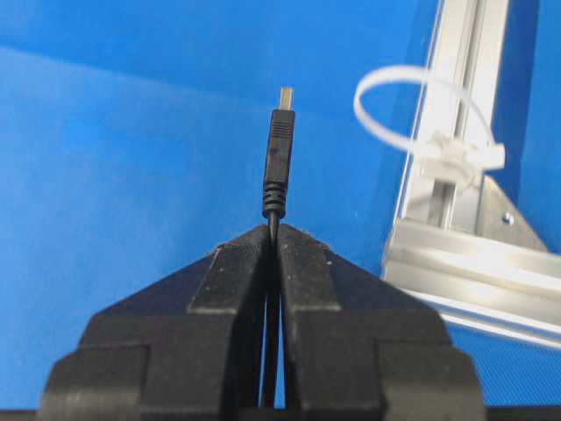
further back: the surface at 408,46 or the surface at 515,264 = surface at 408,46
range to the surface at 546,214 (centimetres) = 24.8
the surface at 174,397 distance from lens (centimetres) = 6.4
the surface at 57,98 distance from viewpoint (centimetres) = 27.6
